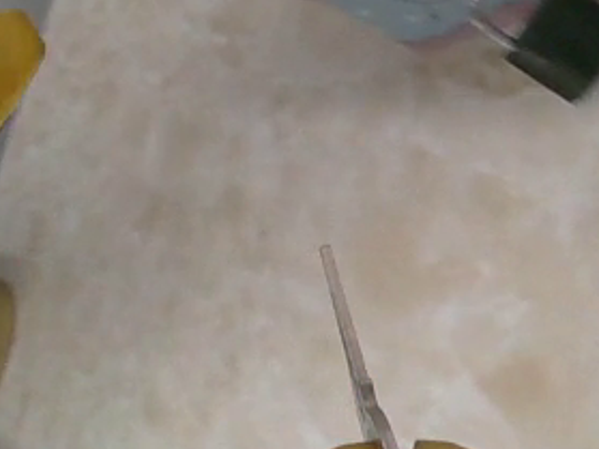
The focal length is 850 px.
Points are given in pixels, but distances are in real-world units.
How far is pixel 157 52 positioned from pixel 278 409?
0.266m

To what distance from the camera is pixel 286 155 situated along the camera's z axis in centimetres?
40.2

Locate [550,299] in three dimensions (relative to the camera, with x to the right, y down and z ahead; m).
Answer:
(0.082, 0.024, 0.270)

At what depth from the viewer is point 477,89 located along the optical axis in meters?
0.316

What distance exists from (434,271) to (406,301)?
1.7cm

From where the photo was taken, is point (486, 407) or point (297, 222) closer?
point (486, 407)

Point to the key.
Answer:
[357,355]

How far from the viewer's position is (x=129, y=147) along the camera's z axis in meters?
0.532

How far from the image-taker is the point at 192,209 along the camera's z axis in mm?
457

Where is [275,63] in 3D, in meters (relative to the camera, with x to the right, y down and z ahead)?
(-0.012, -0.082, 0.428)

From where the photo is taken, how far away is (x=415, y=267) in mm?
320

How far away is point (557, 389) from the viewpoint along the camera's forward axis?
0.855ft

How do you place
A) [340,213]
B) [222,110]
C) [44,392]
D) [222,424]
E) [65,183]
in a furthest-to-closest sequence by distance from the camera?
[65,183] > [44,392] > [222,110] > [222,424] > [340,213]

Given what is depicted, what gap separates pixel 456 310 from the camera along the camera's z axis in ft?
0.984

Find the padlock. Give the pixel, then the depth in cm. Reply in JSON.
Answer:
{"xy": [552, 35], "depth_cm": 26.2}

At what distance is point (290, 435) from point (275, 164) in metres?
0.127

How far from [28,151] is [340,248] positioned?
15.30 inches

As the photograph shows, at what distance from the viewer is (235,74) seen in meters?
0.457

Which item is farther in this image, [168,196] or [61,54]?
[61,54]
